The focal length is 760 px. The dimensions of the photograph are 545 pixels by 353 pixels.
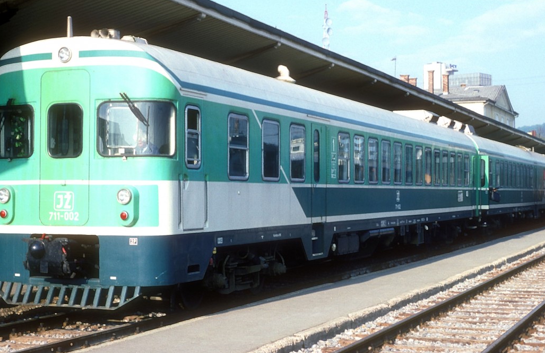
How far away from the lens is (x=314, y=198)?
13.2m

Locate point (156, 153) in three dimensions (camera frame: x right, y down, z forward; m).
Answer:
(-1.38, -0.28, 9.05)

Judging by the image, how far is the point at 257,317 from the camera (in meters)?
9.32

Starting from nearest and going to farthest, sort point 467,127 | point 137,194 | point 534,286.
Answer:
1. point 137,194
2. point 534,286
3. point 467,127

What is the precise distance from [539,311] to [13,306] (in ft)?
24.2

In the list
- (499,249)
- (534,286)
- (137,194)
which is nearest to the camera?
(137,194)

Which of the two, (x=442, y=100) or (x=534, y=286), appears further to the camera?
(x=442, y=100)

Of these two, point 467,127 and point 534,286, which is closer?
point 534,286

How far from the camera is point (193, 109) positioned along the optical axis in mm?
9596

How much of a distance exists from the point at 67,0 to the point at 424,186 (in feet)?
35.4

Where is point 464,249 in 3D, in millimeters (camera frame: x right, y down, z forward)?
(5243, 1993, 20846)

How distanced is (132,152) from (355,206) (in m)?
6.79

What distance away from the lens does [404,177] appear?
17782mm

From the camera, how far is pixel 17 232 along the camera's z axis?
9.52 meters

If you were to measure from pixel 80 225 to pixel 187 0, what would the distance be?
4684 millimetres

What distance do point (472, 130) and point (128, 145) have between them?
20.7 meters

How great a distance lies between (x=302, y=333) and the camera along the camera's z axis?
8174mm

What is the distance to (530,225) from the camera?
36780 millimetres

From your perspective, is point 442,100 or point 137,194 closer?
point 137,194

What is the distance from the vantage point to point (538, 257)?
1893 cm

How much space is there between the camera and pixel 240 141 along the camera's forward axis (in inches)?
422

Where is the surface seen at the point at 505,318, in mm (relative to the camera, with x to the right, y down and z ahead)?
(3211, 1957, 10523)

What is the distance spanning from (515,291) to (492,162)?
45.1 ft
